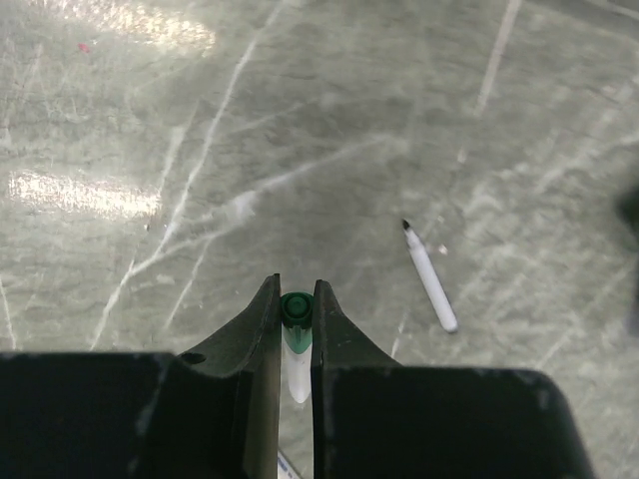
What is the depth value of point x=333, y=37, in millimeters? Close to 178 millimeters.
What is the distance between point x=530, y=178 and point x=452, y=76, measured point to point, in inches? About 3.2 inches.
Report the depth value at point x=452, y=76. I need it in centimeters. I'd say 19.7 centimeters.
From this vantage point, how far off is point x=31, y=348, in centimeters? It's about 19.9 centimeters away.
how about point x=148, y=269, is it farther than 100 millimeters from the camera Yes
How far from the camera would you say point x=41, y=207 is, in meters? It's roughly 0.176 meters from the lens.
